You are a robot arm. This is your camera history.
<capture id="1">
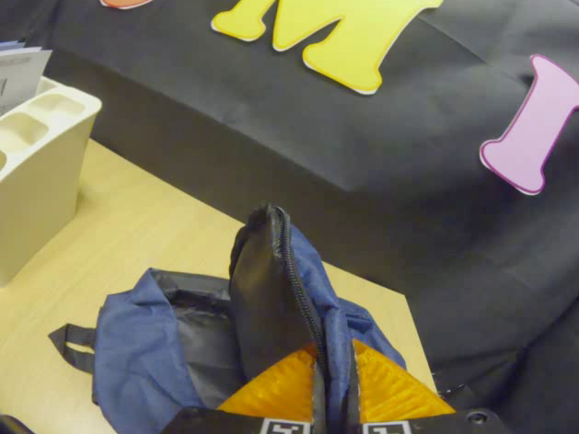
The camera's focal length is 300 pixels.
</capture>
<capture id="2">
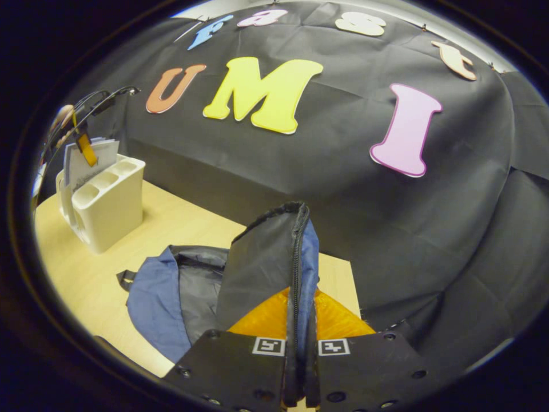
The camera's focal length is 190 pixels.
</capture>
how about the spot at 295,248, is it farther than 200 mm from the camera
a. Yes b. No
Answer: b
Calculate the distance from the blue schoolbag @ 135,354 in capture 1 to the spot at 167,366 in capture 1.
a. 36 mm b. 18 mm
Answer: a
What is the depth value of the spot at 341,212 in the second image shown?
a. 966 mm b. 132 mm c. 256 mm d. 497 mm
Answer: d
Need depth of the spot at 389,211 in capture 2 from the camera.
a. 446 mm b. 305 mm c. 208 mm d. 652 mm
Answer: a
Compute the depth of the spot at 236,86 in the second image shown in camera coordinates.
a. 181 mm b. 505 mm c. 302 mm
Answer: b
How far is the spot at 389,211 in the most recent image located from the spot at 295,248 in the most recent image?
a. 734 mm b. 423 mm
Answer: b
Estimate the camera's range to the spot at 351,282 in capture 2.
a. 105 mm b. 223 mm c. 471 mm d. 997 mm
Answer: c
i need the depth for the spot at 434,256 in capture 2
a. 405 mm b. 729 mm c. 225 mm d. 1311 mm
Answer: a
